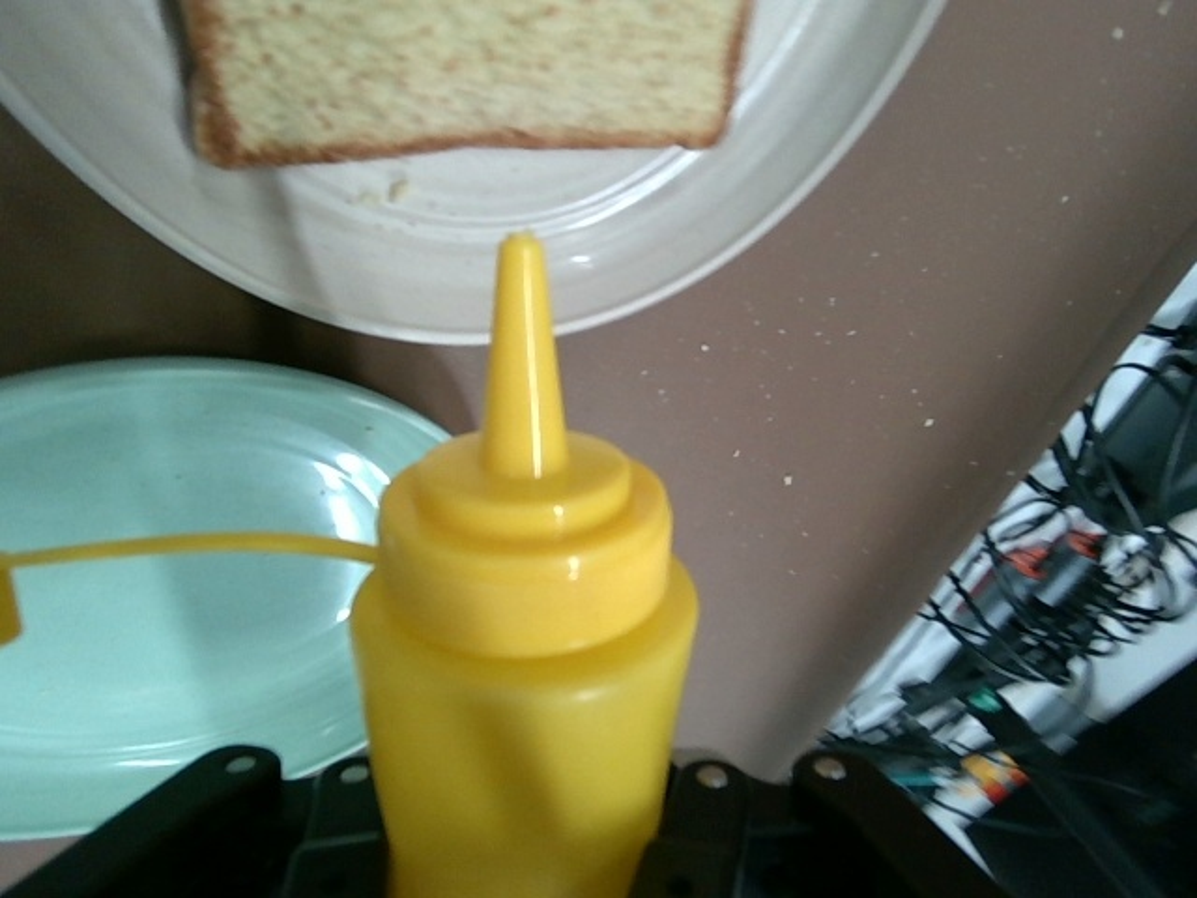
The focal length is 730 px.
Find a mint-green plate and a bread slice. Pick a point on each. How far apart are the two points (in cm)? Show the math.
Mint-green plate: at (146, 663), depth ≈ 23.4 cm
Bread slice: at (305, 79), depth ≈ 13.4 cm
Offset across the image ≈ 16.7 cm
Depth offset = 23.4 − 13.4 = 10.0 cm
Straight-line distance = √(offset across the image² + depth offset²) = √(16.7² + 10.0²) = 19.5 cm
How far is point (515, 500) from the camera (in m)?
0.086
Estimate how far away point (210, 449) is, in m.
0.191
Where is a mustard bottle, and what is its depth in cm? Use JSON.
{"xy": [526, 608], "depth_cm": 8.4}
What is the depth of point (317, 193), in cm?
16.0
